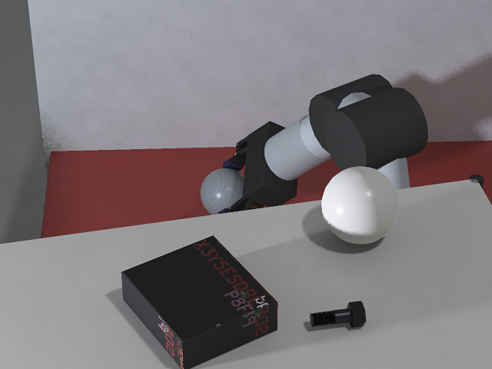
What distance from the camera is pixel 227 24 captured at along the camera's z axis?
205.5cm

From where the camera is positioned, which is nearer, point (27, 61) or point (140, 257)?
point (140, 257)

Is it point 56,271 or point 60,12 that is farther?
point 60,12

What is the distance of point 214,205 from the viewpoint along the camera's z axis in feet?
6.102

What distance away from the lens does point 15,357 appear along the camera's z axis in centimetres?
95.4

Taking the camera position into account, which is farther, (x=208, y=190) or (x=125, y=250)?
(x=208, y=190)

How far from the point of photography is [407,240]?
1.051 metres

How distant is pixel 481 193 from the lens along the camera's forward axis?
3.597ft

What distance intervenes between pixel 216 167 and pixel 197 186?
0.181ft

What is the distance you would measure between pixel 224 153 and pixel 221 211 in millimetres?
329

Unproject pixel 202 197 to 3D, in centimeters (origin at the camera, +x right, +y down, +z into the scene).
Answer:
(-5.7, 1.7, 187.2)

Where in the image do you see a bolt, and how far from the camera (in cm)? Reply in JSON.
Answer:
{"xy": [341, 316], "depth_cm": 97.0}

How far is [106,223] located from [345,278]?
105.8cm

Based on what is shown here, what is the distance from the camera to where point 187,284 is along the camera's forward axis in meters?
0.971

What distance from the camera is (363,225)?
1.014 m

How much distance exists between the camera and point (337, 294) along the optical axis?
1.004 metres

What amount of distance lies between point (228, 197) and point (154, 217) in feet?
0.743

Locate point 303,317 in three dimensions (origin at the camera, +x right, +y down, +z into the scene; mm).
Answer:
(40, 92, 985)
